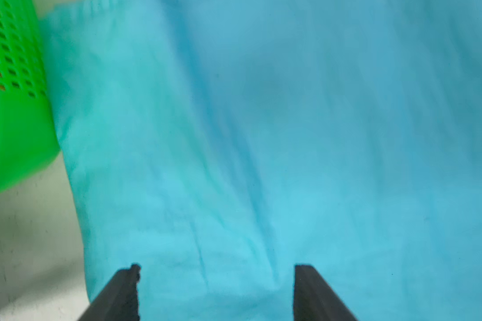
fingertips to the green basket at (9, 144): 5.4 inches
